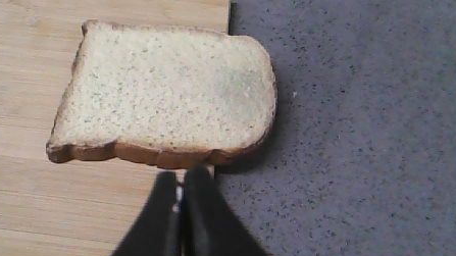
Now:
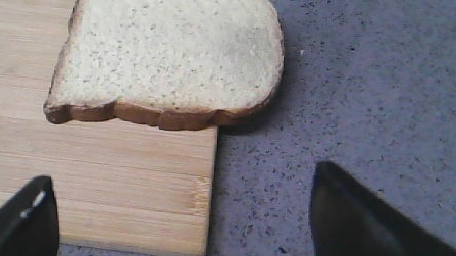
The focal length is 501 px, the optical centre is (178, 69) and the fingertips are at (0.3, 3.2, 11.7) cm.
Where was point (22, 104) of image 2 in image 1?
[26, 144]
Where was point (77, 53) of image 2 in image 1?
[78, 95]
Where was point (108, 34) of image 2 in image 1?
[109, 76]
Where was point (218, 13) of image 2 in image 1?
[214, 57]
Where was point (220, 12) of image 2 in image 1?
[216, 56]
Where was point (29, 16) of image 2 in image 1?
[33, 60]
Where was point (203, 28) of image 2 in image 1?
[200, 71]
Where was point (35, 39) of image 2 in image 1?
[39, 81]
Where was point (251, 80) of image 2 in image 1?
[245, 120]
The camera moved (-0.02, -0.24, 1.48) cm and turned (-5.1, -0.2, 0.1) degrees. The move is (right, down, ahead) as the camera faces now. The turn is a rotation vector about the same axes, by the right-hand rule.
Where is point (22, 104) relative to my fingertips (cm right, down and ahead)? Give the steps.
In image 1: (26, 144)
Lens distortion: small
Without the rotation = (26, 144) rotated by (5.1, 0.2, -0.1) degrees = (29, 99)
Disparity in x = 29 − 22 = 7 px, too small to triangulate
Depth ≈ 31.0 cm
Right of the camera = (x − centre x) × depth / focal length = (22 − 178) × 31.0 / 501 = -9.7 cm
Down from the camera = (y − centre y) × depth / focal length = (104 − 69) × 31.0 / 501 = 2.2 cm
Offset = (right, down, depth) − fingertips = (-9.7, 2.2, 31.0) − (0.3, 3.2, 11.7) = (-10.0, -1.0, 19.3) cm
If I closed now, would that point be between the fingertips? no
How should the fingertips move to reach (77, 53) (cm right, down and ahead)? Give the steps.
In image 1: (78, 95)
Lens distortion: small
Without the rotation = (78, 95) rotated by (5.1, 0.2, -0.1) degrees = (80, 51)
Disparity in x = 80 − 77 = 3 px, too small to triangulate
Depth ≈ 31.1 cm
Right of the camera = (x − centre x) × depth / focal length = (77 − 178) × 31.1 / 501 = -6.3 cm
Down from the camera = (y − centre y) × depth / focal length = (53 − 69) × 31.1 / 501 = -1.0 cm
Offset = (right, down, depth) − fingertips = (-6.3, -1.0, 31.1) − (0.3, 3.2, 11.7) = (-6.6, -4.2, 19.4) cm
If I closed now, would that point be between the fingertips? no
